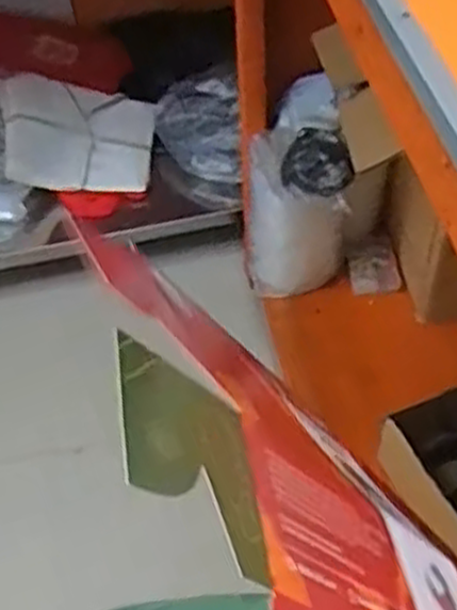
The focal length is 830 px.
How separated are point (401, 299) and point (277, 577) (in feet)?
3.769

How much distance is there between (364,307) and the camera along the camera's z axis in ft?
4.423

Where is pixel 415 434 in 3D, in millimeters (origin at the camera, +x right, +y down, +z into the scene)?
(247, 172, 1102)

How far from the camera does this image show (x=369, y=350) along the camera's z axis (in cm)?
135.0

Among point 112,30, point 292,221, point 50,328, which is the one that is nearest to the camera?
point 292,221

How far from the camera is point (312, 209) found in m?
1.200

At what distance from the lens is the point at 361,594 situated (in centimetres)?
25.4

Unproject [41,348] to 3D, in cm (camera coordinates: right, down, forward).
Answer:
(-36.3, 8.5, 159.3)

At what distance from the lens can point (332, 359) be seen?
53.39 inches

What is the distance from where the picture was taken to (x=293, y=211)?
119.9 centimetres

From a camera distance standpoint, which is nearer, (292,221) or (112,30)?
(292,221)

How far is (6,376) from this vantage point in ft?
5.152

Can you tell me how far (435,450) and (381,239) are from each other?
37.7 centimetres

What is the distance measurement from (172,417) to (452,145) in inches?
12.76

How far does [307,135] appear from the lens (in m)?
1.235

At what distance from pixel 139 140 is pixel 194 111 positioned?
0.123 meters

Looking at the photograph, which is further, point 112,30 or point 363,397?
point 112,30

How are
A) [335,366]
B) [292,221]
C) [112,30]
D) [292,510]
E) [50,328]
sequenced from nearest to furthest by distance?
[292,510] < [292,221] < [335,366] < [50,328] < [112,30]

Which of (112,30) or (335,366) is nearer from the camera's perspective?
(335,366)

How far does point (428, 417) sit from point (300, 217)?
334 mm

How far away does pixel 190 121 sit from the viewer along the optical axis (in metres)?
1.607

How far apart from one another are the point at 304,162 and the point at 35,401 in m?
0.690

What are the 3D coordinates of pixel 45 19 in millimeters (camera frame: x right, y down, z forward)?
(-471, -726, 2166)
